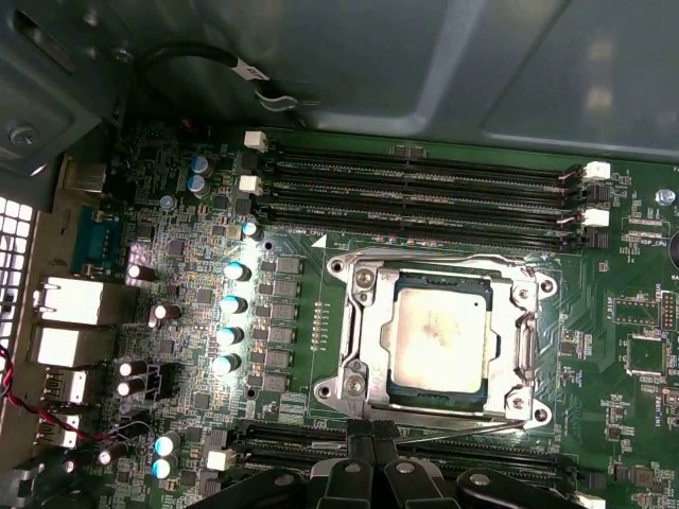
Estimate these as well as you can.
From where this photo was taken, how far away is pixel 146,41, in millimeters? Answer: 143 mm
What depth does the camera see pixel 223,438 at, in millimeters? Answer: 165 mm
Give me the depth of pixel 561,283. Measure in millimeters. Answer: 187 mm
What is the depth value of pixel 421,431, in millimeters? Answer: 180 mm
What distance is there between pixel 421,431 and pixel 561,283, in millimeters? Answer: 90 mm
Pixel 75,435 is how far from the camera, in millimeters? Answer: 170 mm
